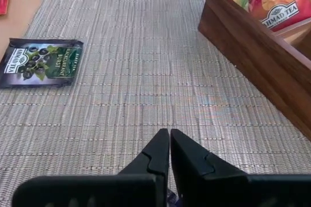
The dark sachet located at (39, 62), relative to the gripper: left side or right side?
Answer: left
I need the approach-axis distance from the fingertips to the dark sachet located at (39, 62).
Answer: 9.5 centimeters
